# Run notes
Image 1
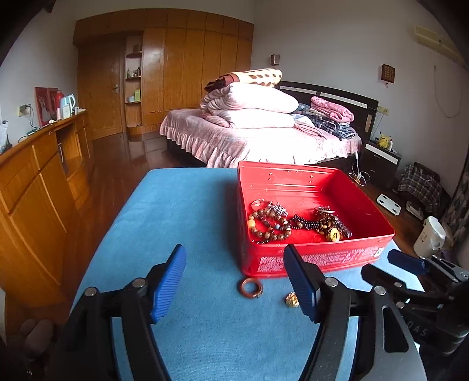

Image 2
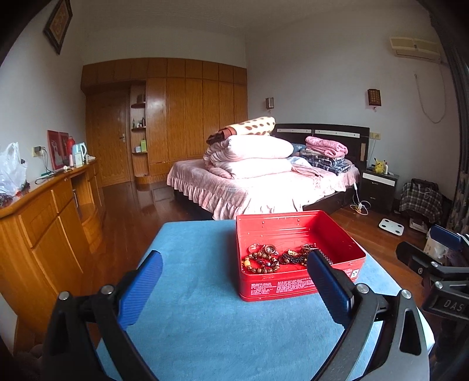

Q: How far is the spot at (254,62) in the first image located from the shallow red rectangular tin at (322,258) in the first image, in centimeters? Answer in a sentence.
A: Measured point to point, the spot at (254,62) in the first image and the shallow red rectangular tin at (322,258) in the first image are 412 cm apart.
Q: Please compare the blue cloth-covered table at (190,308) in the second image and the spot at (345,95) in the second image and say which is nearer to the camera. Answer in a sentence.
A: Of the blue cloth-covered table at (190,308) in the second image and the spot at (345,95) in the second image, the lower depth value goes to the blue cloth-covered table at (190,308) in the second image.
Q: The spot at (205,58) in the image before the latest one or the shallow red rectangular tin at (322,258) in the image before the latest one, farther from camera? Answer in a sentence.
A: Of the two, the spot at (205,58) in the image before the latest one and the shallow red rectangular tin at (322,258) in the image before the latest one, the farther is the spot at (205,58) in the image before the latest one.
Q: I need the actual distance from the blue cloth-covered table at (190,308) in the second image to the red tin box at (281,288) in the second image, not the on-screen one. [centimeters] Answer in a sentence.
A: The Euclidean distance from the blue cloth-covered table at (190,308) in the second image to the red tin box at (281,288) in the second image measures 16 cm.
